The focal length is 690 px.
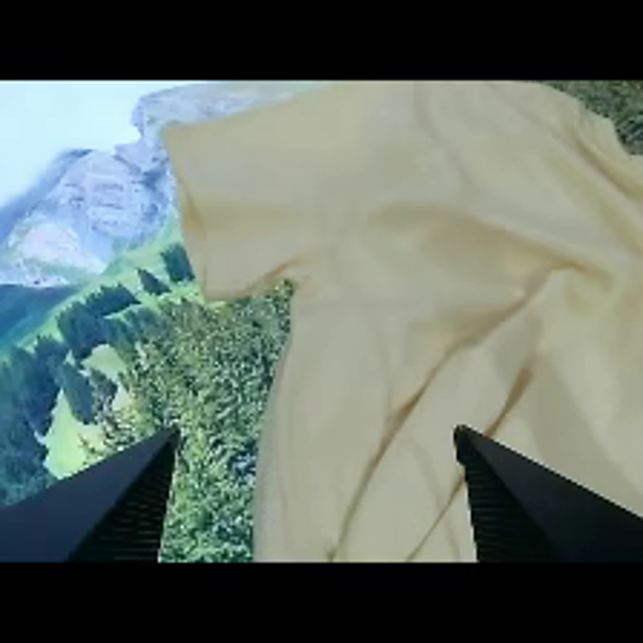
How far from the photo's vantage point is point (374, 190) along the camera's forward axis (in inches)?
22.84

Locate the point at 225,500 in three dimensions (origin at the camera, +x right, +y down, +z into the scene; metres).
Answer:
(-0.052, 0.116, 0.479)

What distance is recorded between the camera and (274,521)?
0.467 m

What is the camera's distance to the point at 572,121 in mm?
604

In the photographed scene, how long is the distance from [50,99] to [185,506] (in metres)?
0.401

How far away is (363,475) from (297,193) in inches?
9.56

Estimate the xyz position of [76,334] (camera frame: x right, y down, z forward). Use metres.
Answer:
(-0.175, 0.001, 0.540)

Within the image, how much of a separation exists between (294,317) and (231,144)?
0.177 meters

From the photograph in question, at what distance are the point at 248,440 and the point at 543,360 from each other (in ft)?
0.745

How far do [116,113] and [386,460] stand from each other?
15.60 inches

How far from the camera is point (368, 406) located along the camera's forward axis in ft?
1.647

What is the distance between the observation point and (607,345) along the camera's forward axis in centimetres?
51.8

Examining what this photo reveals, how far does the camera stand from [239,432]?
500 mm

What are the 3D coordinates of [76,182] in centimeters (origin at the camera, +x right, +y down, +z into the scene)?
(-19.5, -13.2, 60.0)

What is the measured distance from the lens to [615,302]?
53.2cm

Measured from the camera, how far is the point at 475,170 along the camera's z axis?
0.585 m

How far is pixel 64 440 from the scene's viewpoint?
0.505 m

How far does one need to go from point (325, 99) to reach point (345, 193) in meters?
0.106
